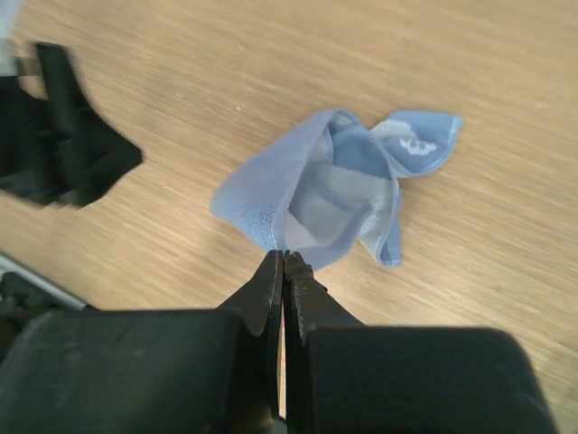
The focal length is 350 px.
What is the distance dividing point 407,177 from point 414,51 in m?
0.140

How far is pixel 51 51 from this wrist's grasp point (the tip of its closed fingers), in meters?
0.175

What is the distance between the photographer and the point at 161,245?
0.448 meters

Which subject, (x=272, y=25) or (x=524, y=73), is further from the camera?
(x=272, y=25)

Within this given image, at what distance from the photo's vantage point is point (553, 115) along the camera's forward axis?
362mm

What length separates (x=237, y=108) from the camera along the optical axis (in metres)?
0.427

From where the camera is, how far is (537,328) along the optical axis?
1.198 ft

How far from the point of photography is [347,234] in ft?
1.124

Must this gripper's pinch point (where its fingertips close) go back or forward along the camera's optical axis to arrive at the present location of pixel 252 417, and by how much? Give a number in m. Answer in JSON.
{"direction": "back", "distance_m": 0.089}

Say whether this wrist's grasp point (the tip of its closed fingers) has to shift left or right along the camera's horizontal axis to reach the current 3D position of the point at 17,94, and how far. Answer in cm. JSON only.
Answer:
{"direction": "left", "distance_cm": 14.5}

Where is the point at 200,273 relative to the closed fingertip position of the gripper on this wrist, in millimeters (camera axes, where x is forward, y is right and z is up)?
(289, -108, -52)

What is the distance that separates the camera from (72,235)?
47.3cm

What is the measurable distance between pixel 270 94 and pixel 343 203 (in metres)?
0.160

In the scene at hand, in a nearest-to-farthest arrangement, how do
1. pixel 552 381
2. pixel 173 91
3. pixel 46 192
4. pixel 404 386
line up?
pixel 404 386, pixel 46 192, pixel 552 381, pixel 173 91

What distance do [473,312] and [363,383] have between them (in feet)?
1.330

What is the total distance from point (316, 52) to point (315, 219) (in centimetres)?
20.0

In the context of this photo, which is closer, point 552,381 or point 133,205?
point 552,381

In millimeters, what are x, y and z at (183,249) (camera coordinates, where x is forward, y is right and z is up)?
(442, -133, -41)

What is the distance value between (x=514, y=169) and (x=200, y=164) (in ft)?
1.159

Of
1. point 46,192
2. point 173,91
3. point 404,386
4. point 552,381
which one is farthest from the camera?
point 173,91

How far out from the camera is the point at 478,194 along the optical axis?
0.376m

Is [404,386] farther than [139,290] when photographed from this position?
No

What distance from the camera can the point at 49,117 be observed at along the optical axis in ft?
0.695

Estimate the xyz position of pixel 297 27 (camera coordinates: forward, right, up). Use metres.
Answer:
(0.413, 0.008, 0.222)

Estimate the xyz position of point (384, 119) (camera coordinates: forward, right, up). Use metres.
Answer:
(0.394, 0.105, 0.108)

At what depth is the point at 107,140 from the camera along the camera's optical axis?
0.831 feet

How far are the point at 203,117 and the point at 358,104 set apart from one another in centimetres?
18.9
